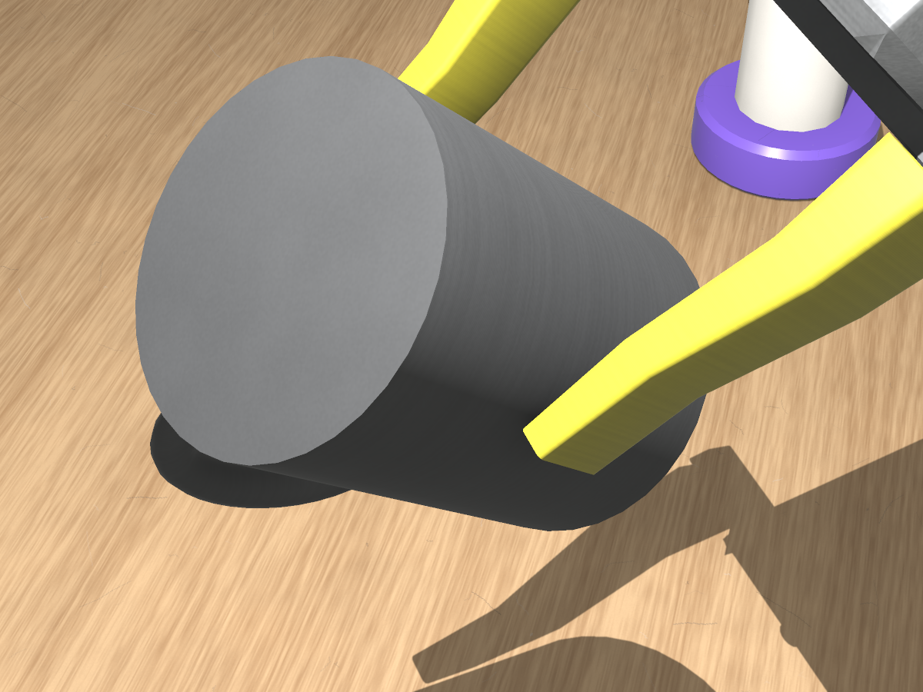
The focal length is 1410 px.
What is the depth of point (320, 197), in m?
0.250
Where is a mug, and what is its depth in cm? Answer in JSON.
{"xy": [387, 307], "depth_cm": 23.4}
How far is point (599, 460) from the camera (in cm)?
26.5
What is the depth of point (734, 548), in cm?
63.2
